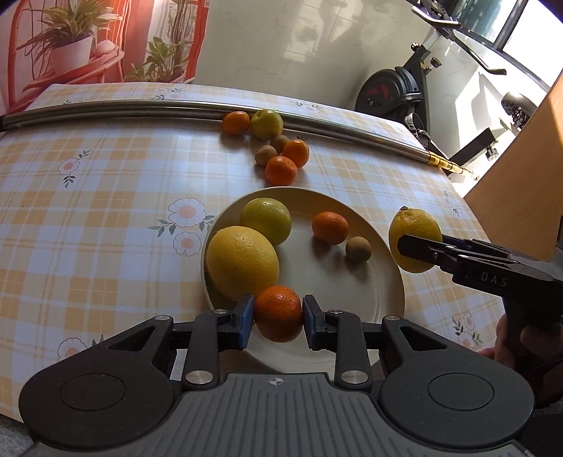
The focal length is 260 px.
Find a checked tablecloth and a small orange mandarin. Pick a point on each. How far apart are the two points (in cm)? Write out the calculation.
Checked tablecloth: pixel (106, 197), depth ≈ 23.5 cm
Small orange mandarin: pixel (279, 313), depth ≈ 12.6 cm
Gap in the image plane ≈ 20.0 cm
Depth gap = 23.5 − 12.6 = 10.9 cm
Total distance = √(gap in the image plane² + depth gap²) = √(20.0² + 10.9²) = 22.8 cm
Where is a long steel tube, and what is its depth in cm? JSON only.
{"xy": [141, 107], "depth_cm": 31.1}
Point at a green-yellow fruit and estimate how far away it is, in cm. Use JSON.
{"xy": [266, 124], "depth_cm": 33.7}
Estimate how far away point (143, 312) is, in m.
0.186
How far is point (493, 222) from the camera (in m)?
0.441
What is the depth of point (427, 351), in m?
0.065
